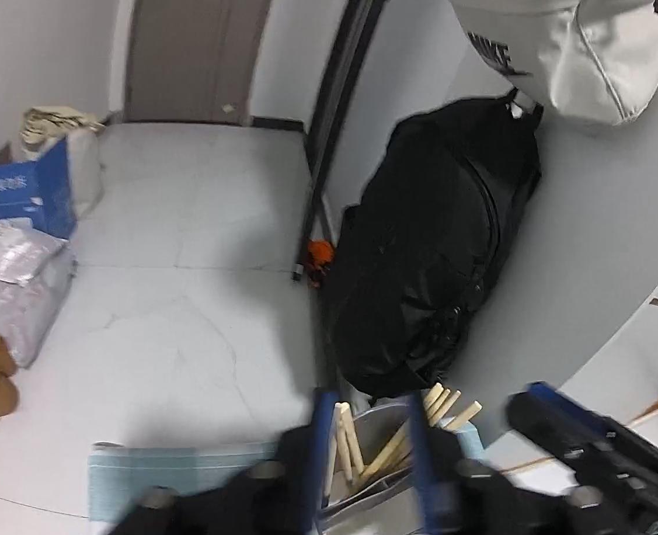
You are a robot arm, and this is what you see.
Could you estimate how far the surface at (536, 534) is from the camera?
It's roughly 5.6 cm from the lens.
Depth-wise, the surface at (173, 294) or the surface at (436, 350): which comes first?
the surface at (436, 350)
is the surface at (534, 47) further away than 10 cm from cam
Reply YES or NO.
YES
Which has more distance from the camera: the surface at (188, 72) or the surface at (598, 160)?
The surface at (188, 72) is further.
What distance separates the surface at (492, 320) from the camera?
Maybe 45.0 cm.
